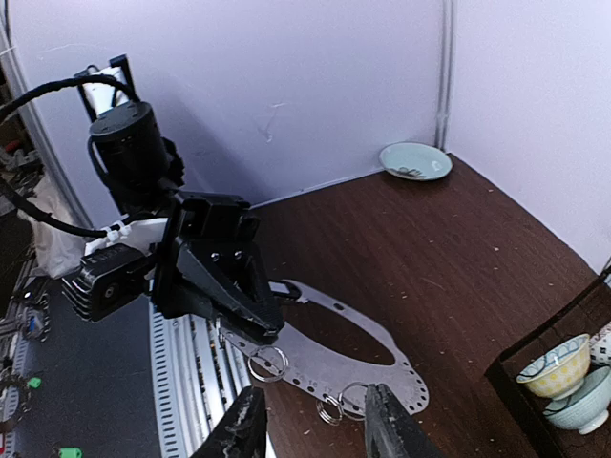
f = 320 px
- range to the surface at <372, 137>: 0.855 m.
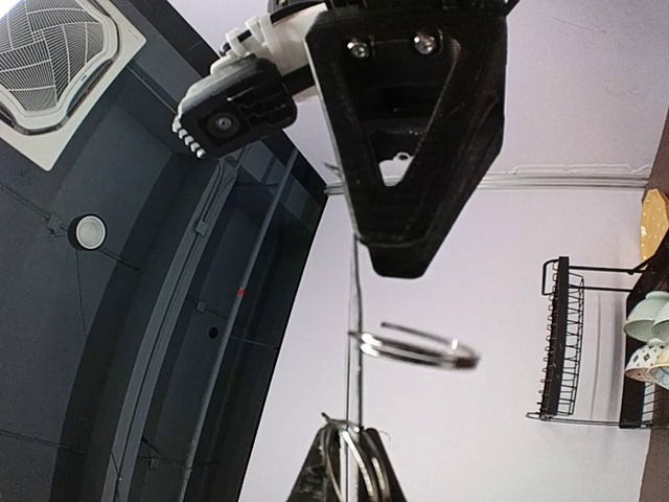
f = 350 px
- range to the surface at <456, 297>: 0.802 m.
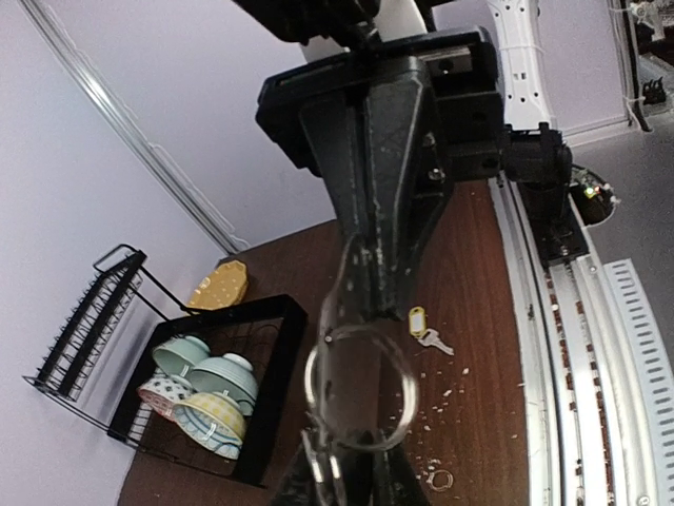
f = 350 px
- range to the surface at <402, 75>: 0.106 m.
